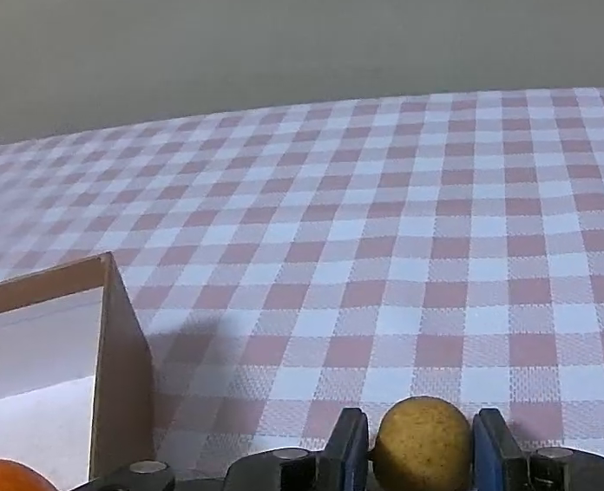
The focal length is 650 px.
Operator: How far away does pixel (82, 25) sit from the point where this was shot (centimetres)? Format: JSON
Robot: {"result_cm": 47.1}
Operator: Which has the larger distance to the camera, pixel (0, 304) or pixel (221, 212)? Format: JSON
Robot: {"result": "pixel (221, 212)"}
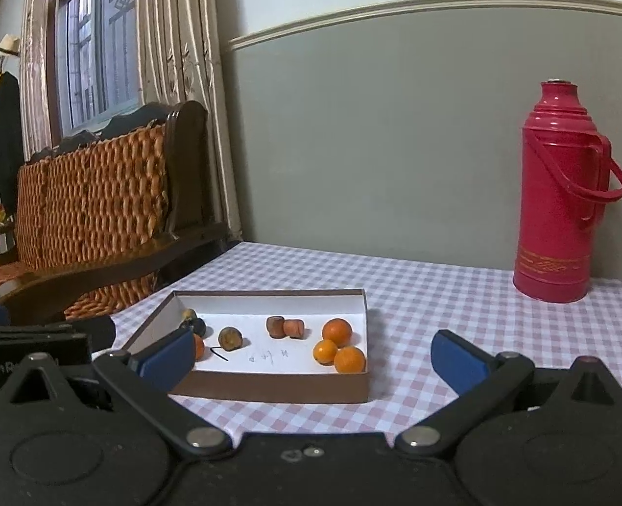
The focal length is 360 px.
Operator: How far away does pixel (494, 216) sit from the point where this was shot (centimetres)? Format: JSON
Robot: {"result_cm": 67.8}
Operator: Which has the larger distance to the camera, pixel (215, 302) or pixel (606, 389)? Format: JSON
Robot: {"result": "pixel (215, 302)"}
